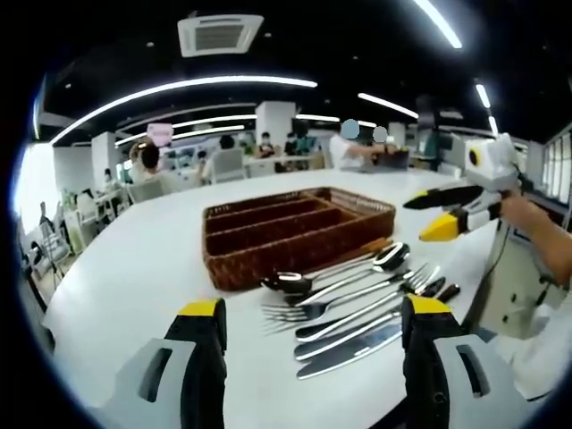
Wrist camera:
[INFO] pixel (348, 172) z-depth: 1.169 m.
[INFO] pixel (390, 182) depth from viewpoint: 0.862 m.
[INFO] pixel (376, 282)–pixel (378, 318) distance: 0.062 m.
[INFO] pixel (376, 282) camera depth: 0.226 m.
